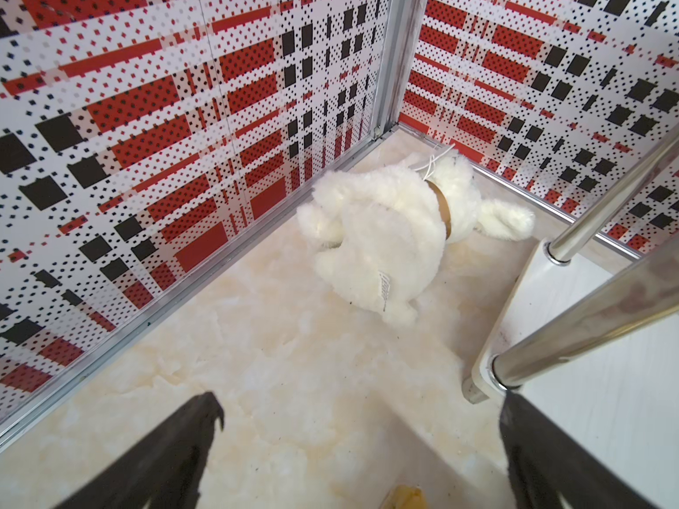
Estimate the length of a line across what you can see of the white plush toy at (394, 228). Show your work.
Physical size ~ 21.0 cm
Opposite edges: (325, 280), (472, 171)
Apparent size = sqrt((472 - 325)**2 + (280 - 171)**2) = 183 px
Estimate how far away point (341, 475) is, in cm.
25.5
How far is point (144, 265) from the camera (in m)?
0.331
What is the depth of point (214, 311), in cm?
32.2
